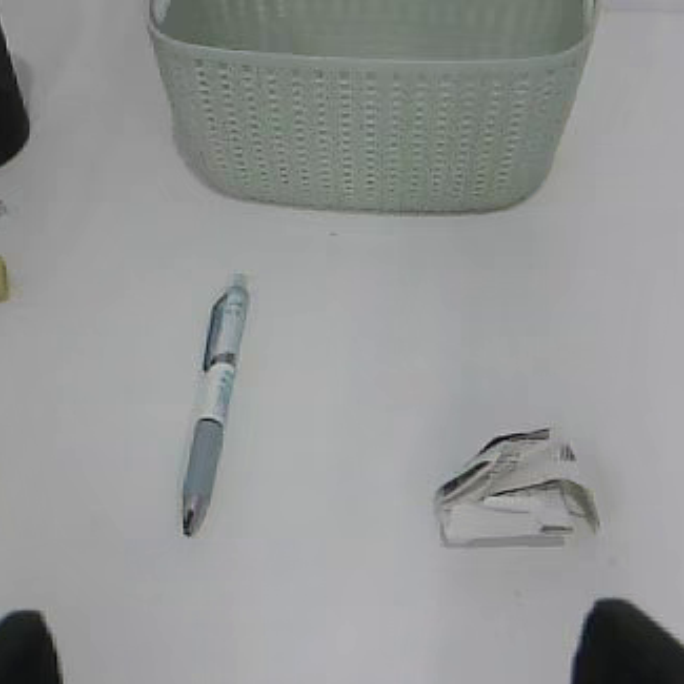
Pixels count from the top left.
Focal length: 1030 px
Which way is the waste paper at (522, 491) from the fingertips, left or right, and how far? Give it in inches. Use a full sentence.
In the left-right direction, the waste paper at (522, 491) is displaced from the claw by 3.3 in to the right.
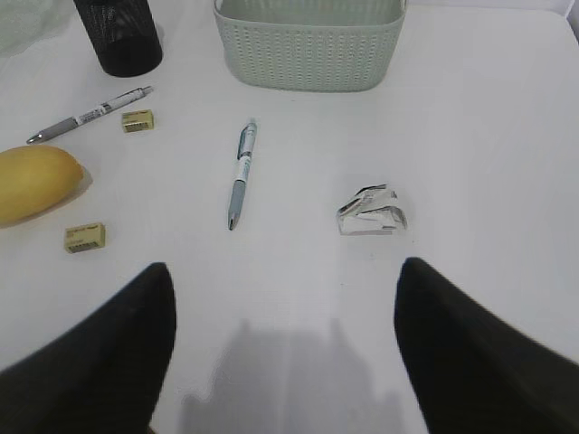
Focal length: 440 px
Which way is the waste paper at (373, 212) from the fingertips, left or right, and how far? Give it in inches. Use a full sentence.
In the left-right direction, the waste paper at (373, 212) is displaced from the claw by 3.3 in to the right.
